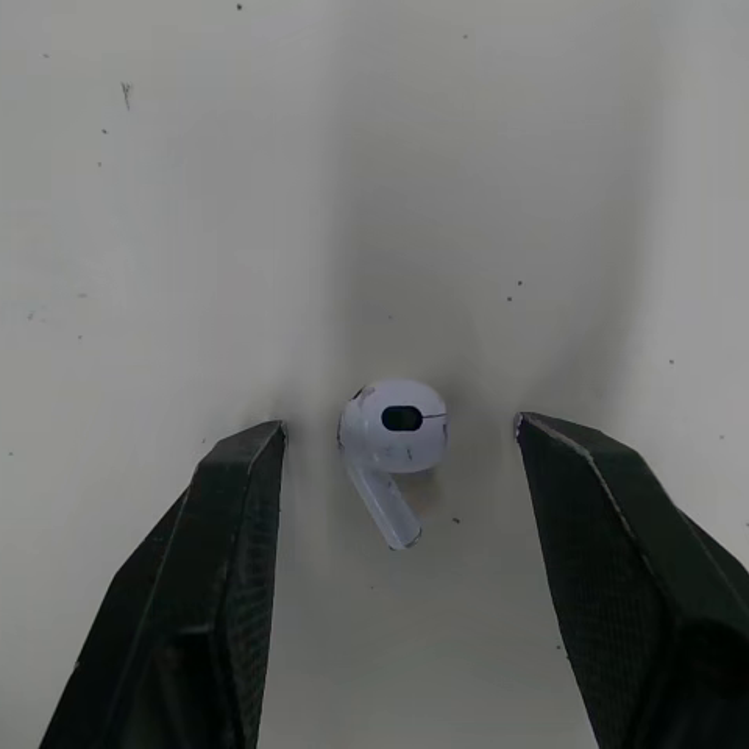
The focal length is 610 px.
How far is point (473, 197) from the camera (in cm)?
9.6
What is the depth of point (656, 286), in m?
0.100
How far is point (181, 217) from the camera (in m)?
0.097
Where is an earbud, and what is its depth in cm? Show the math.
Location: (390, 428)
Endpoints: (369, 511), (408, 380)
Apparent size = sqrt((408 - 369)^2 + (511 - 380)^2) = 137 px
Real size: about 2.3 cm
Distance from the camera = focal length * real size / apparent size = 610 * 2.3 / 137 = 10.2 cm
